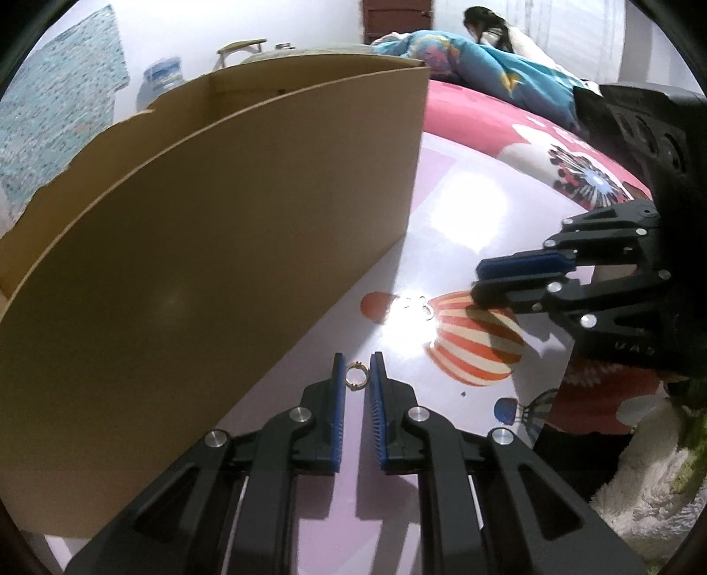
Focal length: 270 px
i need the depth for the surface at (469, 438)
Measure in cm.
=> Roughly 6.5 cm from the viewpoint.
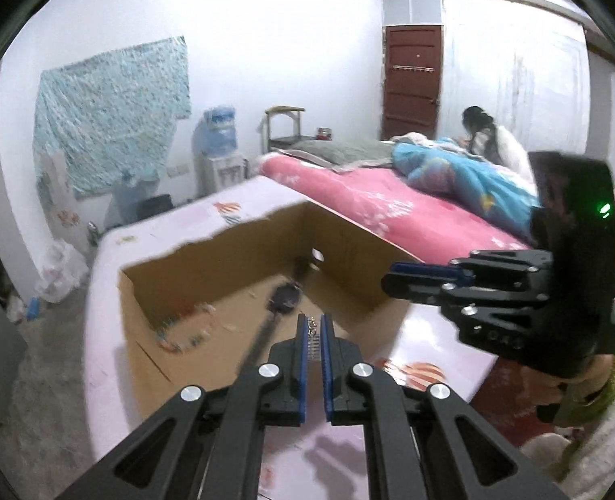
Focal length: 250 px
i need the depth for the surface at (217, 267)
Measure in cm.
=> Roughly 33.6 cm from the viewpoint.
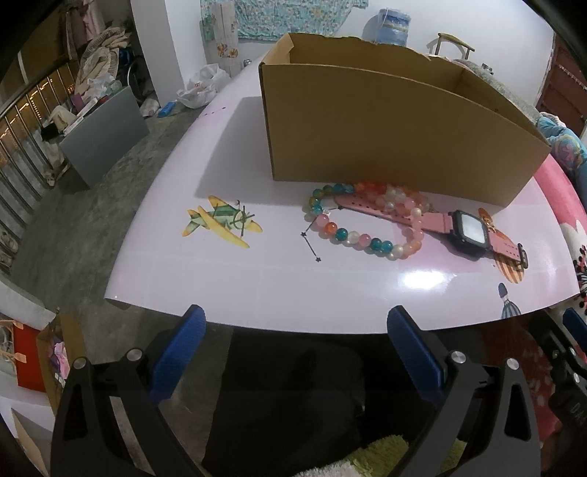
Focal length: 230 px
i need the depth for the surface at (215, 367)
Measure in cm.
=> Roughly 57.0 cm from the viewpoint.
